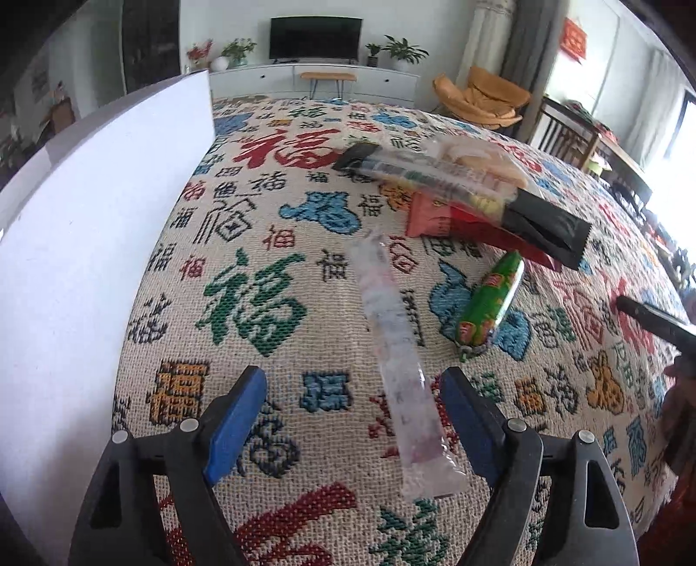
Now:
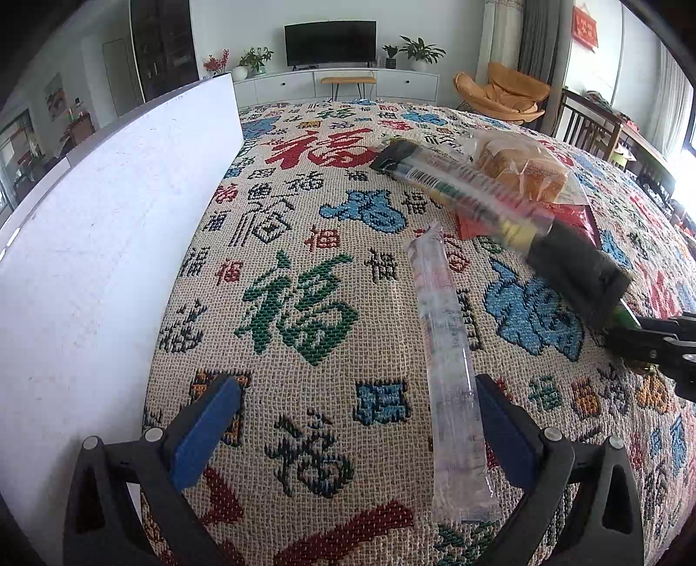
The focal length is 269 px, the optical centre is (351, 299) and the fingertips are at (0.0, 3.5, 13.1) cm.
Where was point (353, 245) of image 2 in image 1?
[307, 245]
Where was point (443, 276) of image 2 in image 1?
[389, 276]
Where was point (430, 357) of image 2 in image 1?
[381, 351]
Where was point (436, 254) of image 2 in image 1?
[384, 255]
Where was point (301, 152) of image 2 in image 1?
[268, 151]
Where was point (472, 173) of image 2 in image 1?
[431, 177]
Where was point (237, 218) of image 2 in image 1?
[202, 216]
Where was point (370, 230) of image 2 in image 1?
[325, 230]
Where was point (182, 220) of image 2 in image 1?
[151, 217]
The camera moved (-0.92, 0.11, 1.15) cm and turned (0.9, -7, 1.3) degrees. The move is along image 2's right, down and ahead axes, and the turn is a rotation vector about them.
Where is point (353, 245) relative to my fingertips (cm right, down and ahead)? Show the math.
In image 1: (307, 245)
Lens distortion: small
Without the rotation = (307, 245) rotated by (-0.9, 7, -1.3) degrees = (339, 251)
Parallax in x = 339 − 353 = -14 px
Pixels from centre = 339 − 351 = -12 px
Depth = (focal length × move right − pixels from centre × move ahead) / parallax = (269 × (-0.92) − (-12) × 1.15) / (-14) = (-247.48 − (-13.8)) / (-14) = -233.68 / (-14) = 16.7 cm
Right of the camera = (x − centre x) × depth / focal length = (353 − 351) × 16.7 / 269 = 0.1 cm
Down from the camera = (y − centre y) × depth / focal length = (245 − 299) × 16.7 / 269 = -3.4 cm
Offset = (right, down, depth) − fingertips = (0.1, -3.4, 16.7) − (0.0, 3.5, 13.1) = (0.1, -6.9, 3.6) cm
Between the fingers? no
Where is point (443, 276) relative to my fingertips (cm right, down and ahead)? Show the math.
In image 1: (389, 276)
Lens distortion: too large to triangulate
Estimated depth ≈ 13.7 cm
Right of the camera = (x − centre x) × depth / focal length = (443 − 351) × 13.7 / 269 = 4.7 cm
Down from the camera = (y − centre y) × depth / focal length = (276 − 299) × 13.7 / 269 = -1.2 cm
Offset = (right, down, depth) − fingertips = (4.7, -1.2, 13.7) − (0.0, 3.5, 13.1) = (4.7, -4.7, 0.6) cm
Between the fingers? no
